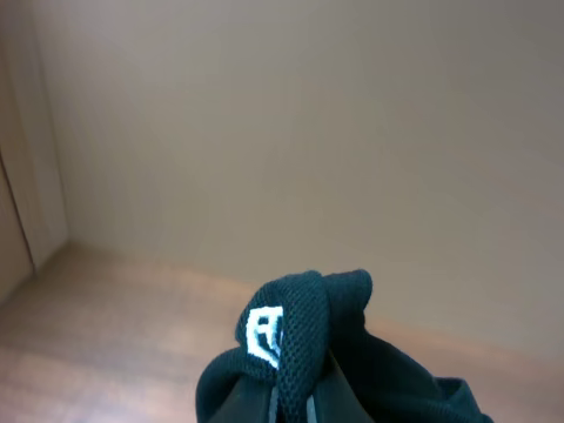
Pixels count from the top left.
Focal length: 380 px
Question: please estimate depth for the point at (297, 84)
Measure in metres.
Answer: 0.580

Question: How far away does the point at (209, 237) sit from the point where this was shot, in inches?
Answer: 31.6

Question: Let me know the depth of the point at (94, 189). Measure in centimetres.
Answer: 79.1

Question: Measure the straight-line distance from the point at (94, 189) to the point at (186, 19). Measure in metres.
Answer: 0.409

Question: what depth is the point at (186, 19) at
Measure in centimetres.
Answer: 56.2

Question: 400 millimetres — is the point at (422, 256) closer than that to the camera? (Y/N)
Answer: N.

